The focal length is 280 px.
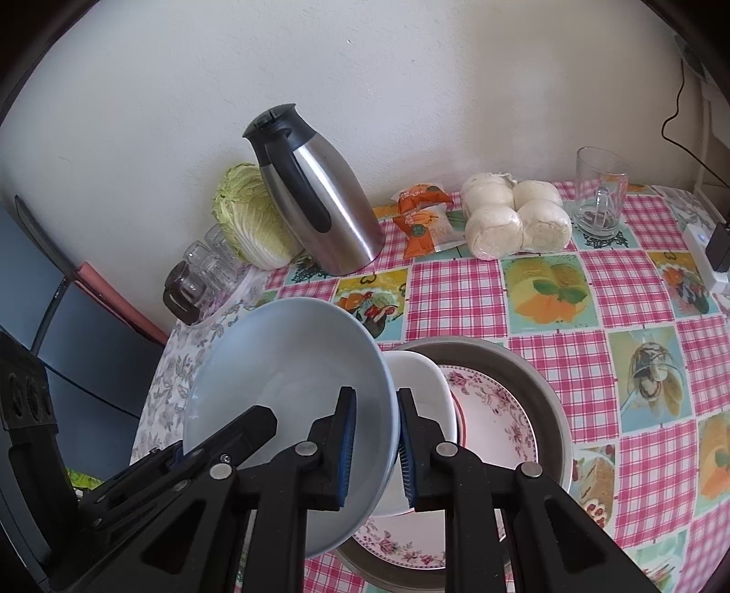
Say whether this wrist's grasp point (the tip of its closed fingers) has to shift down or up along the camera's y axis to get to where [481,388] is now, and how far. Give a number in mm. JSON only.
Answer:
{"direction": "down", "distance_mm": 21}

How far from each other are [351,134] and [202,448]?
20.21 inches

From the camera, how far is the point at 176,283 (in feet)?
1.69

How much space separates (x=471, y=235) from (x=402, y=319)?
0.14 meters

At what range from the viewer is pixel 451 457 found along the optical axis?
74 millimetres

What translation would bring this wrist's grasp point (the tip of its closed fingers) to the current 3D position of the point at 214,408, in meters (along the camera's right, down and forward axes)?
(-0.086, 0.011, 0.003)

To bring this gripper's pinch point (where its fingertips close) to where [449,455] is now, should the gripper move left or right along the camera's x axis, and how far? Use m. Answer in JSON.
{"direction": "right", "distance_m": 0.023}

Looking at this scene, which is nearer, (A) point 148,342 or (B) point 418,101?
(B) point 418,101

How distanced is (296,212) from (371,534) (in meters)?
0.39

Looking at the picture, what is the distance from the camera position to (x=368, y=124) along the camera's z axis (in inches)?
15.88

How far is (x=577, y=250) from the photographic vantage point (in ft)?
0.99

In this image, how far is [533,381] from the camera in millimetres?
195

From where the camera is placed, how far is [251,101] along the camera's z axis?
0.36m

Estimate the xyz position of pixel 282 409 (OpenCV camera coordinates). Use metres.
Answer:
(-0.048, 0.048, 0.144)

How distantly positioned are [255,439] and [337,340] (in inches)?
2.59

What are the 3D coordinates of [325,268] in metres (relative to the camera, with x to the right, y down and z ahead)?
(-0.073, -0.088, 0.453)

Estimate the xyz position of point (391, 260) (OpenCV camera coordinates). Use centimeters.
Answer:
(3.3, -9.4, 42.4)

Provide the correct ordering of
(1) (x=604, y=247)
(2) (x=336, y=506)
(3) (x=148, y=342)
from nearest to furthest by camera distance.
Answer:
(2) (x=336, y=506), (1) (x=604, y=247), (3) (x=148, y=342)

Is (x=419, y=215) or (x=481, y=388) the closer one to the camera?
(x=481, y=388)

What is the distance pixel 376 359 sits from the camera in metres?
0.11

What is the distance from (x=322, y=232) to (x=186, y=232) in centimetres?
61.7

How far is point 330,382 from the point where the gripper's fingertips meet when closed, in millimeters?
24

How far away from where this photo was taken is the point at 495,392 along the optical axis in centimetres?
21.3

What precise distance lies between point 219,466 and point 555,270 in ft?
1.25

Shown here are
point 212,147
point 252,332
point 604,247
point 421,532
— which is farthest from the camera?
point 212,147

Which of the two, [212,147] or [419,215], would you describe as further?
[212,147]

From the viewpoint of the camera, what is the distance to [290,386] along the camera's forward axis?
0.15m
